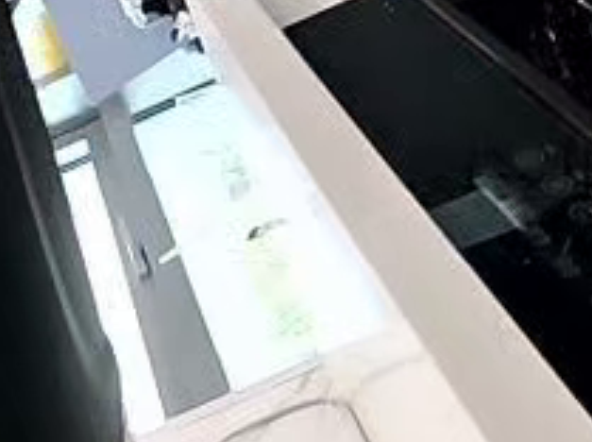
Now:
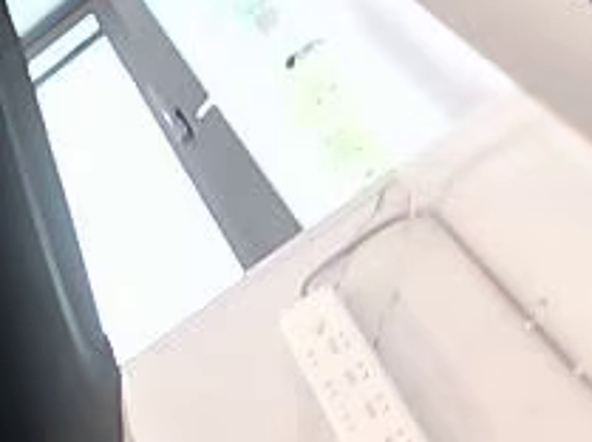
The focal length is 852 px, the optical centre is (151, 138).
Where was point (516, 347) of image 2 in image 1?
out of view
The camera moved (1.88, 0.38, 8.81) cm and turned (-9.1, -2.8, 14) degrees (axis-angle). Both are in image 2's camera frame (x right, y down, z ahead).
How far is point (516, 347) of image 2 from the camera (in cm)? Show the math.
Match in image 1: out of view, so can't triangulate
Estimated depth ~ 77.1 cm
